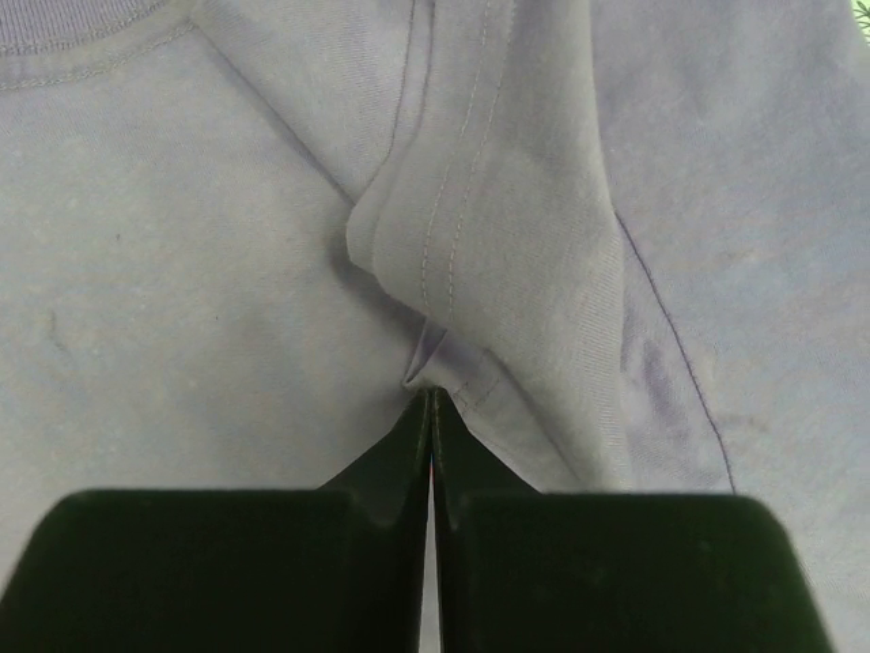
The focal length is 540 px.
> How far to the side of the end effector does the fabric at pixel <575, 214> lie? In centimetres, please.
3.1 right
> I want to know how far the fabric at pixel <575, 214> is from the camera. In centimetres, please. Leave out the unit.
11.2
